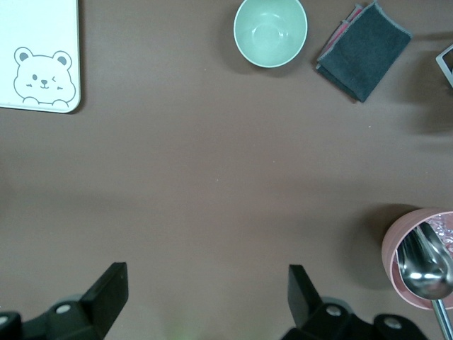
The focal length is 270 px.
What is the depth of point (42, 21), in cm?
48.8
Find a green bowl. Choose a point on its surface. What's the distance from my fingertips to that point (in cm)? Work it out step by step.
Where the fingertips would meet: pixel (210, 270), depth ≈ 16.4 cm
Green bowl: pixel (271, 27), depth ≈ 47.9 cm
Forward = object depth − fingertip depth = 47.9 − 16.4 = 31.5 cm
Right of the fingertips ≈ 8.7 cm
Down from the fingertips ≈ -31.1 cm
Total distance = √(forward² + right² + down²) = √(31.5² + 8.7² + (-31.1)²) = 45.1 cm
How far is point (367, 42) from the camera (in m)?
0.484
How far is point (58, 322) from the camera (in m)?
0.098
